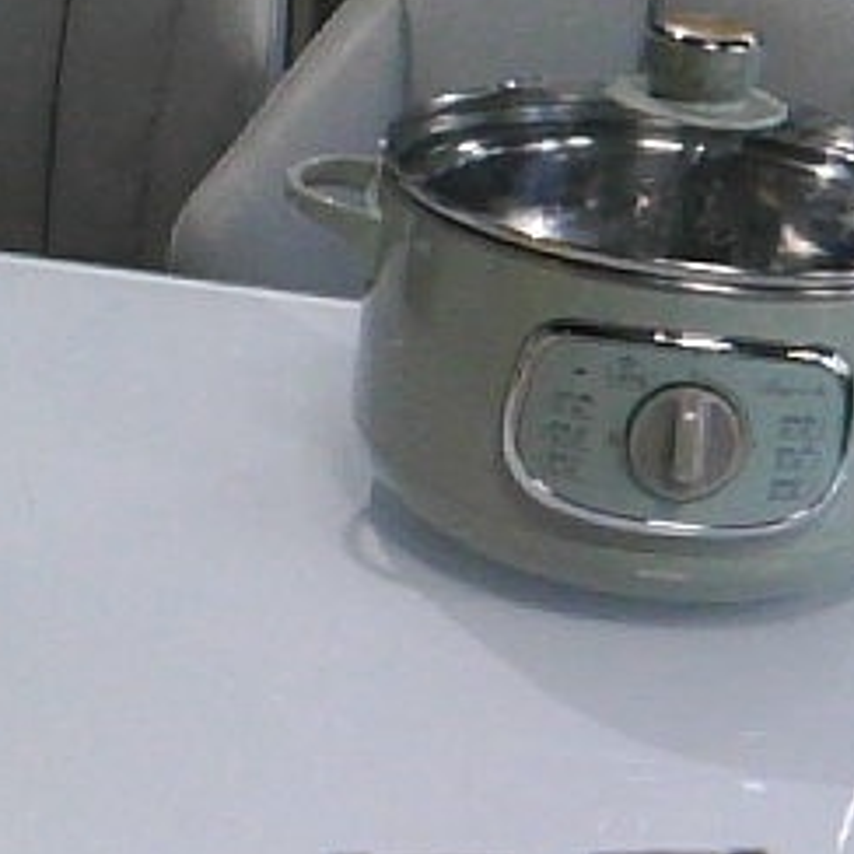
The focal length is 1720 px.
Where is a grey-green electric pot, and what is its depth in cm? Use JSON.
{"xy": [663, 358], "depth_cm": 57.6}
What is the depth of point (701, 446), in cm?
58.3
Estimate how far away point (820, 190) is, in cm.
66.6
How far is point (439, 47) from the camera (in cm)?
101.3
